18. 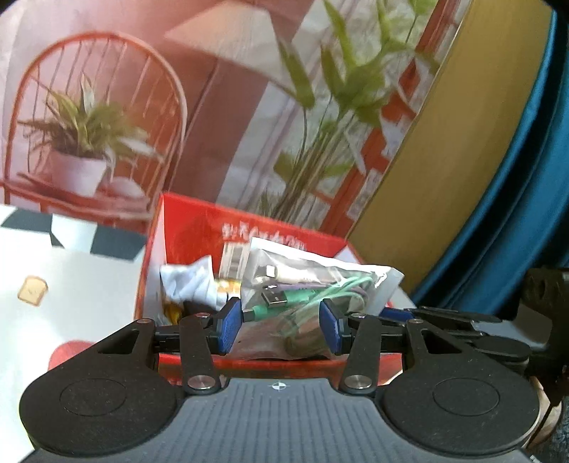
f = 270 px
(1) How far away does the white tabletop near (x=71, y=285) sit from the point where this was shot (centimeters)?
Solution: 27 centimetres
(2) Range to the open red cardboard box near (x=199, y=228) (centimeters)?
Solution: 35 centimetres
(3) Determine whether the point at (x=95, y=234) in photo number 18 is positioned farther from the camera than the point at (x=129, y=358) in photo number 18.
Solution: Yes
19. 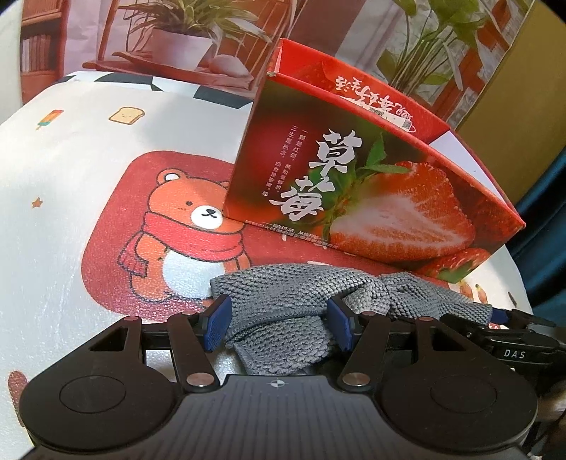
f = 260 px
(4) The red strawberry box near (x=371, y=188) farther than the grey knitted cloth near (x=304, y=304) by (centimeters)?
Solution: 5 centimetres
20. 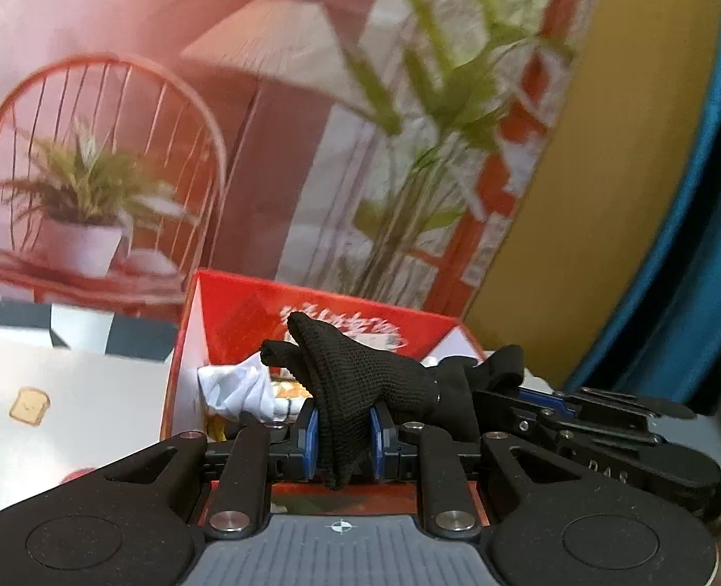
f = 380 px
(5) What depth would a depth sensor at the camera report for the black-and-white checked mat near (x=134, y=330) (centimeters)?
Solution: 42 centimetres
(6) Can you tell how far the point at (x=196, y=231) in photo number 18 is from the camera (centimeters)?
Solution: 35 centimetres
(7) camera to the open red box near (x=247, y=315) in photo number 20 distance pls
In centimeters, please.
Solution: 37 centimetres
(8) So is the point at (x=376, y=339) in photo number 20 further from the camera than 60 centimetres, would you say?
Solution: No
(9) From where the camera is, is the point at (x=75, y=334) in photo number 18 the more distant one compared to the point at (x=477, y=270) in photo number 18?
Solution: No
